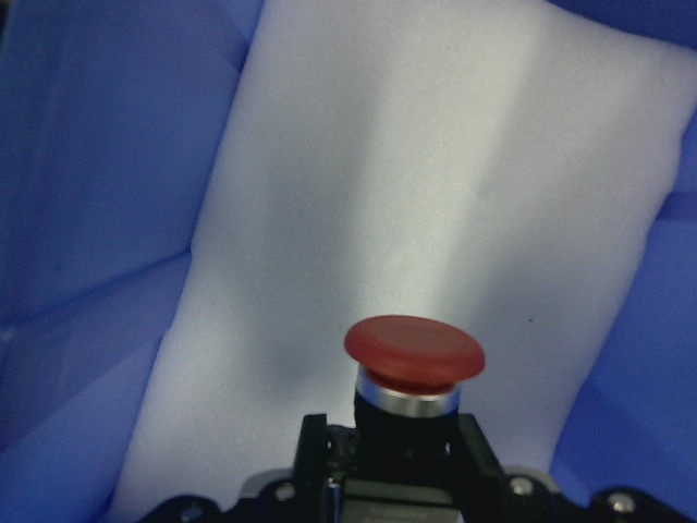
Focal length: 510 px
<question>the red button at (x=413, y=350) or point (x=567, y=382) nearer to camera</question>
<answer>The red button at (x=413, y=350), by the look of it.</answer>
